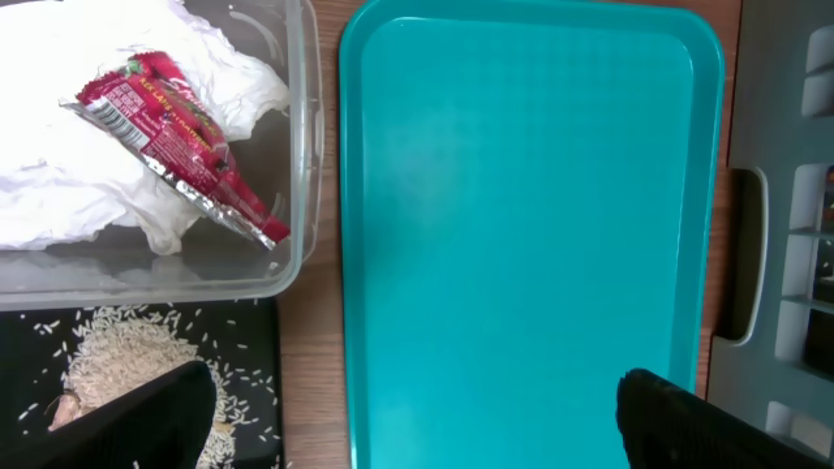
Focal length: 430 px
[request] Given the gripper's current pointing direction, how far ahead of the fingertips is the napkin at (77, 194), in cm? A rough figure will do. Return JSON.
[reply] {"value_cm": 17}
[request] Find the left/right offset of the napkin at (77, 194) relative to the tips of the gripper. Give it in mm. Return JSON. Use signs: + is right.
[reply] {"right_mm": -208}
